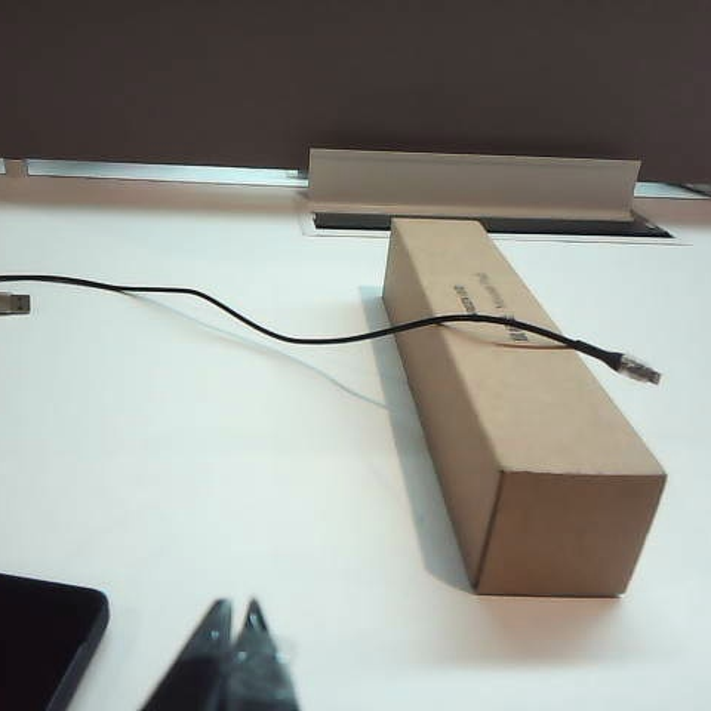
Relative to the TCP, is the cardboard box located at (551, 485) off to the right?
Yes
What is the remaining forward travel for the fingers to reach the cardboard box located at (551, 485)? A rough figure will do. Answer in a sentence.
The fingertips would draw even with the cardboard box located at (551, 485) after a forward move of 14 centimetres.
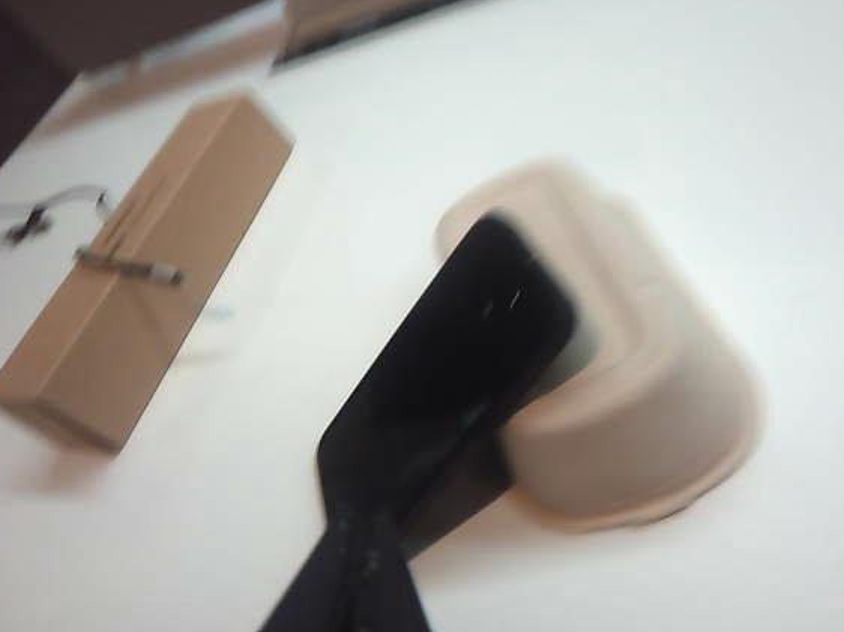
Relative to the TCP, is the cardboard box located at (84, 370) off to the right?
No
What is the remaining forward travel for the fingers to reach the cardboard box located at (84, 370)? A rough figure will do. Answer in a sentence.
The fingertips would draw even with the cardboard box located at (84, 370) after a forward move of 26 centimetres.
